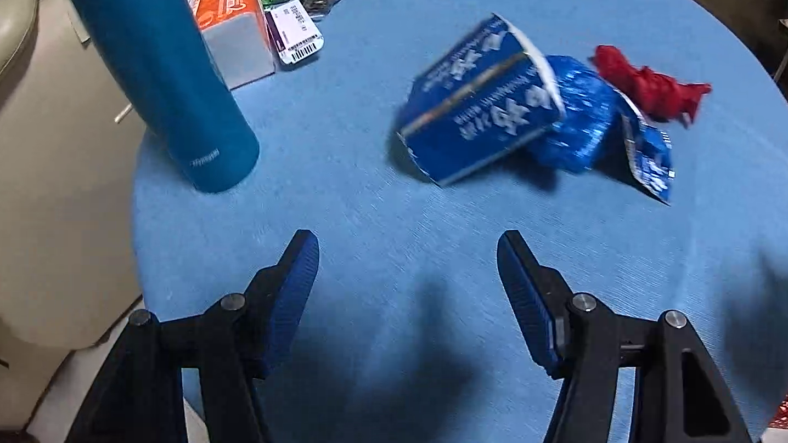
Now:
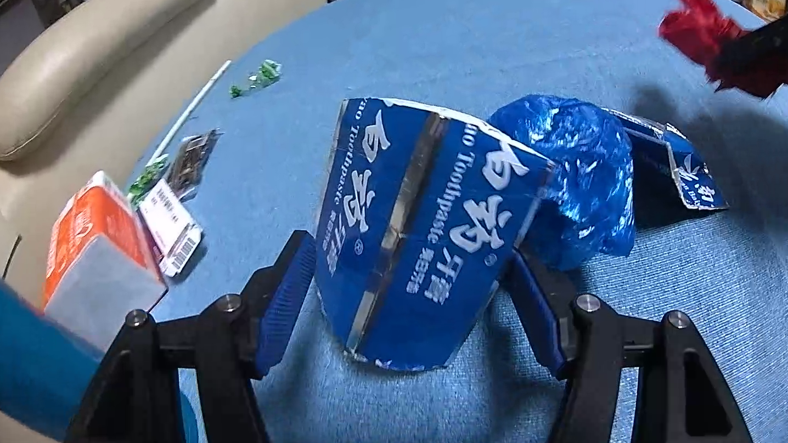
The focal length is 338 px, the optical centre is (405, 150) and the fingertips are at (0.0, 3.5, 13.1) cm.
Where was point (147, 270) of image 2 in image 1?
[269, 52]
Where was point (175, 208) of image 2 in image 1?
[306, 21]
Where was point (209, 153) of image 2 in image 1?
out of view
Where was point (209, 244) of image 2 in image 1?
[322, 56]
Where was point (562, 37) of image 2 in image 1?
[638, 50]
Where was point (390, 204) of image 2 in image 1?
[477, 75]
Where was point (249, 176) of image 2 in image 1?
[371, 25]
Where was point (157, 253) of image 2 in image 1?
[279, 45]
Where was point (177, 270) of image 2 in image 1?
[293, 61]
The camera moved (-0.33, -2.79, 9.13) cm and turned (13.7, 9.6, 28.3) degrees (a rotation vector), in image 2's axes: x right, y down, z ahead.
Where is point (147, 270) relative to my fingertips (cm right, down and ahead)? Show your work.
In image 1: (269, 52)
Lens distortion: too large to triangulate
Depth ≈ 17.3 cm
Right of the camera ≈ -18.0 cm
Down from the camera ≈ 8.4 cm
From the fingertips = (right, down, depth) - fingertips = (-18.0, 8.4, 17.3) - (0.0, 3.5, 13.1) = (-18.0, 4.9, 4.2) cm
Would the fingertips close on that exact spot? no
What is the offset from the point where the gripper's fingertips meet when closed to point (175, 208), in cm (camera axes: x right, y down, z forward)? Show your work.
In image 1: (306, 21)
Lens distortion: too large to triangulate
Depth ≈ 22.2 cm
Right of the camera ≈ -18.4 cm
Down from the camera ≈ 4.7 cm
From the fingertips = (right, down, depth) - fingertips = (-18.4, 4.7, 22.2) - (0.0, 3.5, 13.1) = (-18.4, 1.2, 9.1) cm
Would the fingertips close on that exact spot? no
